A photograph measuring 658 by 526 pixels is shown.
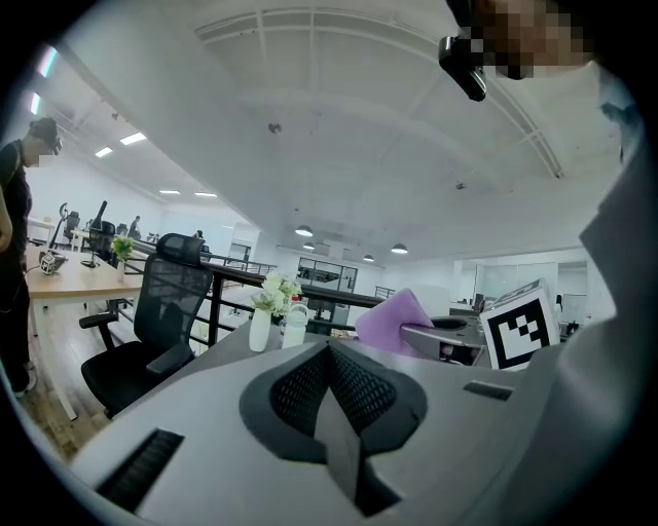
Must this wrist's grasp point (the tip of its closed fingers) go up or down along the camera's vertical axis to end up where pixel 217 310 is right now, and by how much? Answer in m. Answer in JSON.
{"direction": "down", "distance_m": 0.272}

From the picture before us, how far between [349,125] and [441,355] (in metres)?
3.078

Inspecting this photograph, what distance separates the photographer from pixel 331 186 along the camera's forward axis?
3667mm

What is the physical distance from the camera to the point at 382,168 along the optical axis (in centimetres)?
284.3

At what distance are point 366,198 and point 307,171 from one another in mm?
1663

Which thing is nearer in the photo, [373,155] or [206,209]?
[373,155]

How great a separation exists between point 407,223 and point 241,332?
5.095 metres

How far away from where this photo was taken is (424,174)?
8.633 feet

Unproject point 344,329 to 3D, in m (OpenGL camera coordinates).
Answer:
(0.107, -0.442, -0.981)

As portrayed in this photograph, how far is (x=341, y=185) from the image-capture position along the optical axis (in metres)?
3.575

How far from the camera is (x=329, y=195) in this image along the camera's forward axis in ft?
13.209

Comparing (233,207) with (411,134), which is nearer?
(411,134)

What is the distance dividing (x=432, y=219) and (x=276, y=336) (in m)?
4.866

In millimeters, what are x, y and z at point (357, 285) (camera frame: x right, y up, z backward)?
(1443, -1123, -7738)

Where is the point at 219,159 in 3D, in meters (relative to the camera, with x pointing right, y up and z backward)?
(-1.790, 1.698, -1.950)

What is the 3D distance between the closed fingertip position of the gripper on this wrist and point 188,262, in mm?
961

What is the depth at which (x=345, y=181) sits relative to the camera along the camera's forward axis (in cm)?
341.8

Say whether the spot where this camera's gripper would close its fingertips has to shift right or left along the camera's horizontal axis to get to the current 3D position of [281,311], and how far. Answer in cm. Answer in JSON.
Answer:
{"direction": "left", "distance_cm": 17.8}

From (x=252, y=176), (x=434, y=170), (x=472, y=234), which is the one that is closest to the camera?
(x=434, y=170)

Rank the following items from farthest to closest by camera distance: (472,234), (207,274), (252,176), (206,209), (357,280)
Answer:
(357,280)
(206,209)
(472,234)
(252,176)
(207,274)

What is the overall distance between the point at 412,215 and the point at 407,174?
1563mm

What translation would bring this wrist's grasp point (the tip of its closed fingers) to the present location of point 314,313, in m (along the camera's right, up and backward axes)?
(-0.815, -2.742, -8.131)

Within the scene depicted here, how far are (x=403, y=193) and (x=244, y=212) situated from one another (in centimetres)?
391.4

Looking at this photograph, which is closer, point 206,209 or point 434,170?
point 434,170

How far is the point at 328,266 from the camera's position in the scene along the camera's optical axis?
7722 mm

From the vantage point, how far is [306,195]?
4186 millimetres

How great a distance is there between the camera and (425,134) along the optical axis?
1813 mm
